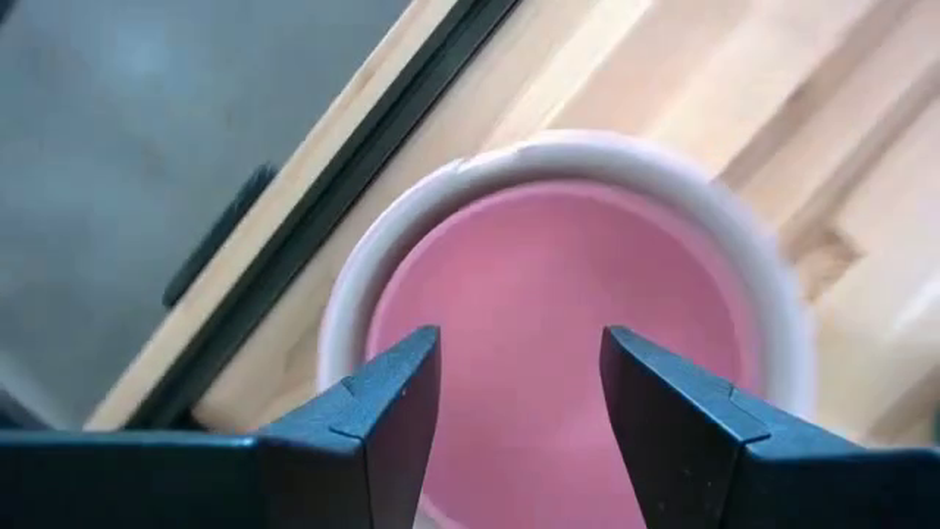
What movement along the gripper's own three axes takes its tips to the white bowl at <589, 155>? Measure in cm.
Move the gripper 3.2 cm to the right, 3.6 cm up and 8.0 cm forward.
